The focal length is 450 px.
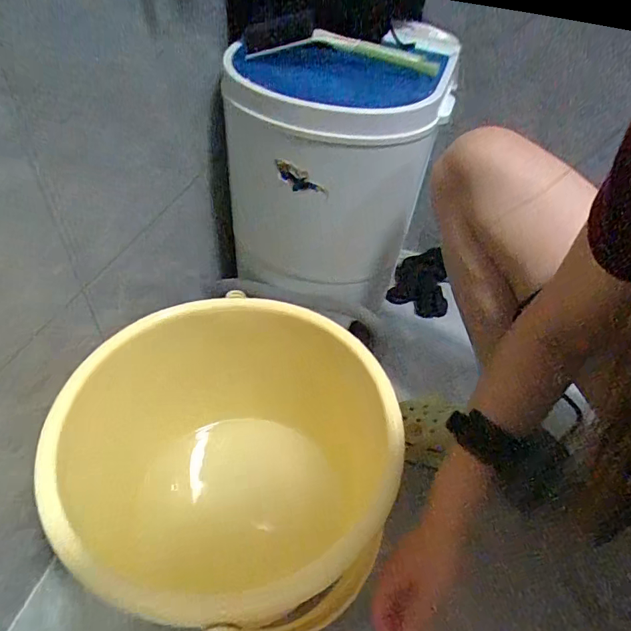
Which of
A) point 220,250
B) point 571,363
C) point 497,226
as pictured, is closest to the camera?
point 571,363

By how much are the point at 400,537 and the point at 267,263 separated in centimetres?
44.1

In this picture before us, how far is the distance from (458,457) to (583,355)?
15.3cm

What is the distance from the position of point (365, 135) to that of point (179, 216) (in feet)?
0.89

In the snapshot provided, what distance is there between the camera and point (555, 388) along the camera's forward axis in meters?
0.42

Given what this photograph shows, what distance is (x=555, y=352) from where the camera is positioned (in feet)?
1.35

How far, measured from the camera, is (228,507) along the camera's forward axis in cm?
66.0

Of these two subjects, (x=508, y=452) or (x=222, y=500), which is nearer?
(x=508, y=452)

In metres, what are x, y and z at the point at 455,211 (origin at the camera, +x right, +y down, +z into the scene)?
(0.170, -0.127, 0.552)

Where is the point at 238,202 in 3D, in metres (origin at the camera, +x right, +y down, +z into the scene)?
(-0.107, -0.157, 0.626)

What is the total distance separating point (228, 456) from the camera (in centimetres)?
64.5

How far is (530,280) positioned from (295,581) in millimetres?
460

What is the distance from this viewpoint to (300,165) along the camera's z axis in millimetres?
569

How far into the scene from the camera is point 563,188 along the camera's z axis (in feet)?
1.83

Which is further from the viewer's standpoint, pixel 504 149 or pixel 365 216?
pixel 365 216

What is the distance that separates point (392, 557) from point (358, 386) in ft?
0.84

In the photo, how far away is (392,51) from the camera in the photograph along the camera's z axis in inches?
25.58

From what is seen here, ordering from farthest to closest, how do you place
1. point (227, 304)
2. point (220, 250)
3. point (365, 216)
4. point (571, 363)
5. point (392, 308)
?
point (392, 308) → point (220, 250) → point (365, 216) → point (227, 304) → point (571, 363)

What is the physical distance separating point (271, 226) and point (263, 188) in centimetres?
7.5

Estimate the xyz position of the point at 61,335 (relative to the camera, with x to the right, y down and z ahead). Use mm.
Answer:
(-268, 22, 478)

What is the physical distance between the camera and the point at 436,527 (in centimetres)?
44.6

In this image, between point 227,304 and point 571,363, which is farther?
point 227,304

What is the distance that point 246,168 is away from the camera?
0.57 metres
